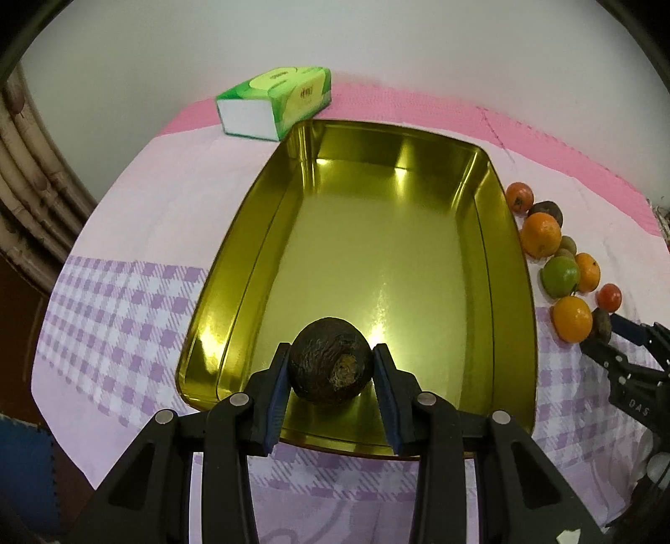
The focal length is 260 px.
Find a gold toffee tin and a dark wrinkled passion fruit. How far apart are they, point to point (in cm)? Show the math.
Gold toffee tin: pixel (513, 268), depth: about 14.0 cm
Dark wrinkled passion fruit: pixel (331, 361), depth: about 10.1 cm
Difference across the image: about 12.6 cm
Depth difference = 14.0 - 10.1 = 3.9 cm
Total distance = sqrt(difference across the image^2 + depth difference^2) = sqrt(12.6^2 + 3.9^2) = 13.2 cm
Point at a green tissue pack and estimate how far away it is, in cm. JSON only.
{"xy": [274, 101], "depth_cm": 22.0}
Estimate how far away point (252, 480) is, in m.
0.12
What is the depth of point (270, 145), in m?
0.26
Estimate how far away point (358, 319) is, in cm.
16.4
